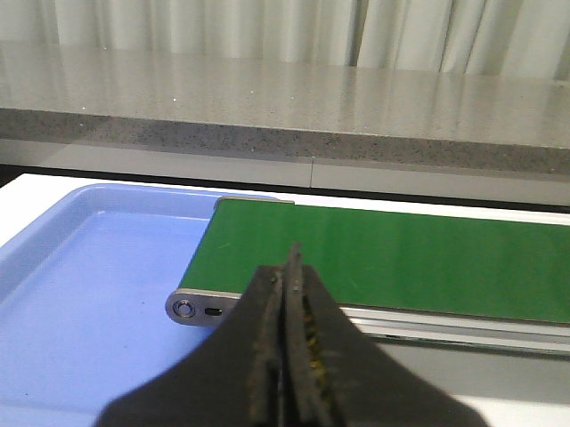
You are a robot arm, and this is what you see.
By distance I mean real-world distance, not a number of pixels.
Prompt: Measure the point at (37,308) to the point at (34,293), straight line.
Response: 2.4cm

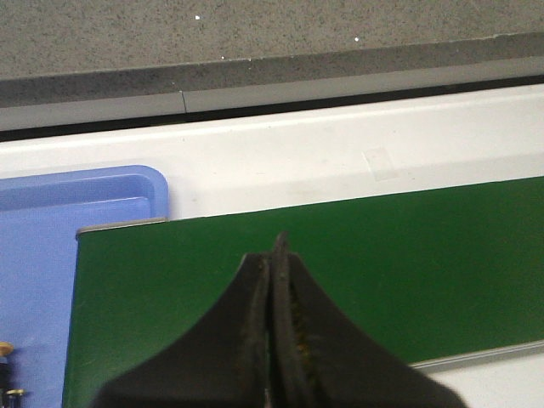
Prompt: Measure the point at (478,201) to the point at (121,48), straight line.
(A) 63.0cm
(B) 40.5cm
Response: B

